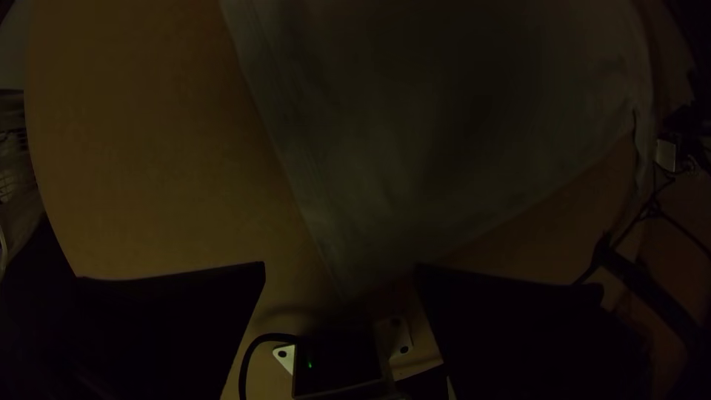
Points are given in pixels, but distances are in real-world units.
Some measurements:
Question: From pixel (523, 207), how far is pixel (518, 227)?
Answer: 18 millimetres

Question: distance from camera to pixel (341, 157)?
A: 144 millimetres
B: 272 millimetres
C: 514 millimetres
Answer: A

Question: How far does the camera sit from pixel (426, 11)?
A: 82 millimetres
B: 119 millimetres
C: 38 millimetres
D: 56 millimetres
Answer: B

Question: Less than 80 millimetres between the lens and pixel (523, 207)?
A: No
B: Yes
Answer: A

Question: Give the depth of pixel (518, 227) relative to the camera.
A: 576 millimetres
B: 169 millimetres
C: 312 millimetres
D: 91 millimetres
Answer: B

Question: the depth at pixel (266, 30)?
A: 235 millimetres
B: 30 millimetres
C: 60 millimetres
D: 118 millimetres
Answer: D

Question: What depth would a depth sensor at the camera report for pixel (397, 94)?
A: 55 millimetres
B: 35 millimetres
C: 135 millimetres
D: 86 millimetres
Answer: C

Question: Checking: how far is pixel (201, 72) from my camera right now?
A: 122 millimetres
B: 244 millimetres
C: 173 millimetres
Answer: A

